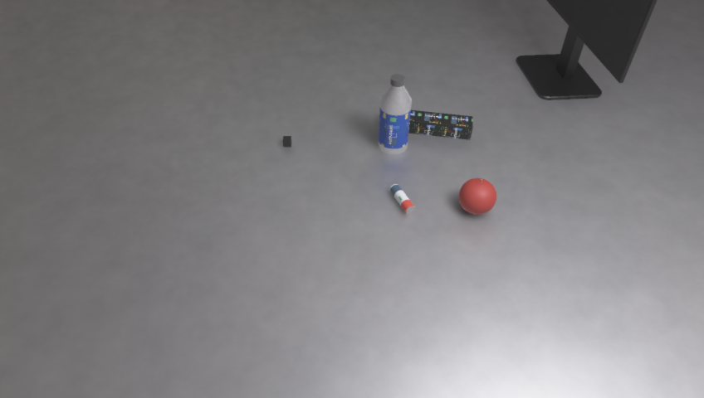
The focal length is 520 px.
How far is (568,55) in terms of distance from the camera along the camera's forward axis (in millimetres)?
1357

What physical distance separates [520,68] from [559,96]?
166 millimetres

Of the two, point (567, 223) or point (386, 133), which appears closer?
point (567, 223)

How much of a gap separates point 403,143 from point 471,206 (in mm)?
238

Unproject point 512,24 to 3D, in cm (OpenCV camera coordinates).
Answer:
(50.6, -55.1, 164.9)

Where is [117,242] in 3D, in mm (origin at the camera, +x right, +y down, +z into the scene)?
(-436, 81, 973)

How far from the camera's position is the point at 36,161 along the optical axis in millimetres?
1142

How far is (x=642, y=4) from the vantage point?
3.393ft

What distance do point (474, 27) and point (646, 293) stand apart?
101.8cm

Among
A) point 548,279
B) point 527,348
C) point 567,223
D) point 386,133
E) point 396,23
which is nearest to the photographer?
point 527,348

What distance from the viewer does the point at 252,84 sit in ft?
4.526

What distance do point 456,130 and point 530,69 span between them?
391 millimetres

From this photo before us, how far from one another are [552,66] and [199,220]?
1029 mm

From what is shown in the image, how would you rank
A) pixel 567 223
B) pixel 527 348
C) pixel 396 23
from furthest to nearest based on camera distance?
1. pixel 396 23
2. pixel 567 223
3. pixel 527 348

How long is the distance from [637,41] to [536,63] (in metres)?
0.400

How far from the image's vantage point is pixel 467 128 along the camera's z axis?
3.902 ft

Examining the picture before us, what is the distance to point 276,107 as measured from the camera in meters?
1.301

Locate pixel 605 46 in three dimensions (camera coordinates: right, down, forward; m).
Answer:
(0.566, -0.342, 1.168)

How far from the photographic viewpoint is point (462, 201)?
3.312 ft

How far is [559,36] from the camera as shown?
5.215ft

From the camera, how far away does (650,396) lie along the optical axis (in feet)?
2.503

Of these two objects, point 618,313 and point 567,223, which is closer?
point 618,313
